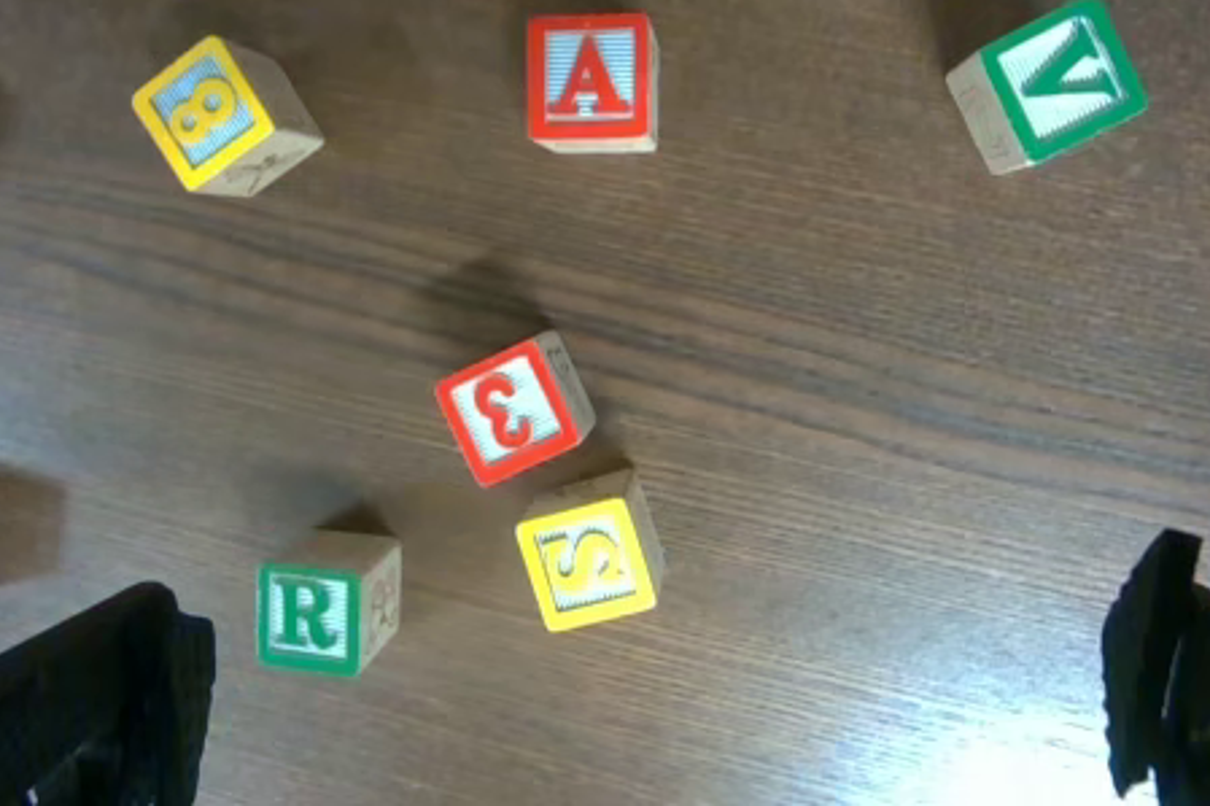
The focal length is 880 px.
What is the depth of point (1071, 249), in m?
0.234
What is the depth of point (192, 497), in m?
0.272
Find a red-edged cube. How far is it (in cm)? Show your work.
Location: (516, 403)
Opposite edges: (493, 356), (542, 461)
Size in pixels = √((542 - 493)² + (461 - 356)²) = 116 px
Real size ≈ 3.0 cm
Depth = focal length × real size / size in pixels = 880 × 3.0 / 116 = 22.8 cm
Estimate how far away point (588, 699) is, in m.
0.262
